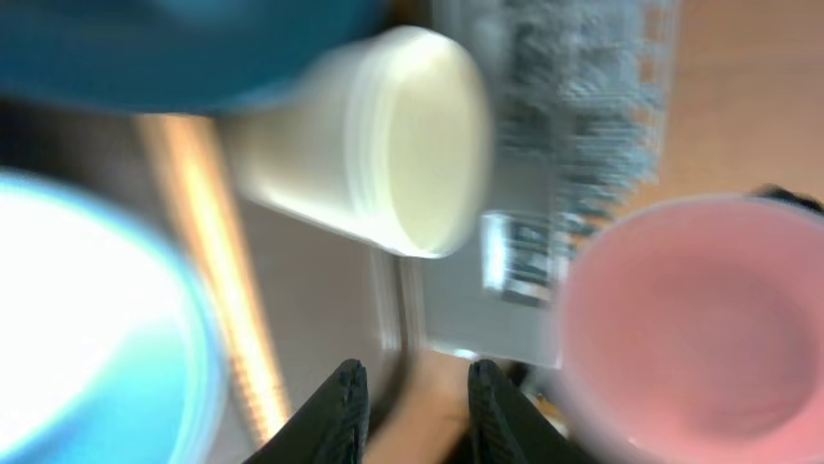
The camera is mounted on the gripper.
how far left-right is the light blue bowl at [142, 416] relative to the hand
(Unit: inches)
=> 3.4 in left or so.
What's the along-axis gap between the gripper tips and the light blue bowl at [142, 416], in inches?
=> Estimated 0.9 in.
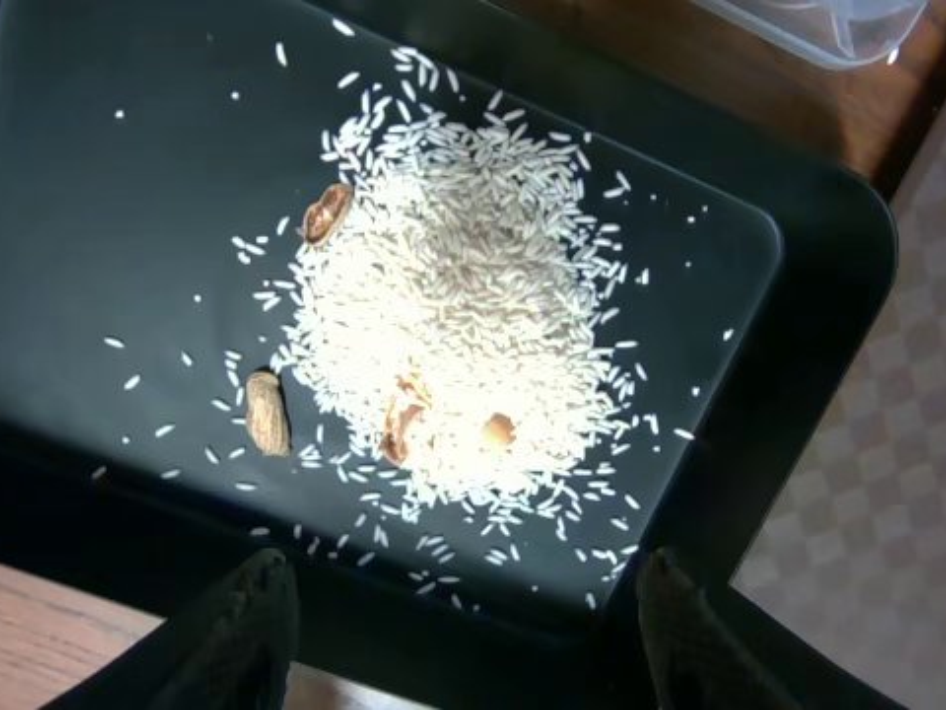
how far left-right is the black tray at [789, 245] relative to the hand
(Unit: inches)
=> 4.1 in right or so.
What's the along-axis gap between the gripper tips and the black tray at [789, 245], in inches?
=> Estimated 5.0 in.
